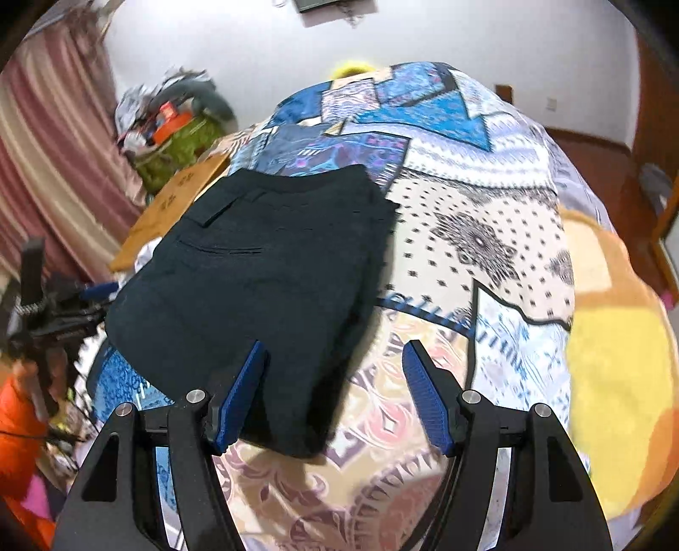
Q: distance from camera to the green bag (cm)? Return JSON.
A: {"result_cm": 126.7}
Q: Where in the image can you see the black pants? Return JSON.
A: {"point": [263, 254]}
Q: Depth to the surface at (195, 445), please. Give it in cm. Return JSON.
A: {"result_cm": 5.1}
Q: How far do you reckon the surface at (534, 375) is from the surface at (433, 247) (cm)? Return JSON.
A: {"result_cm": 13.6}
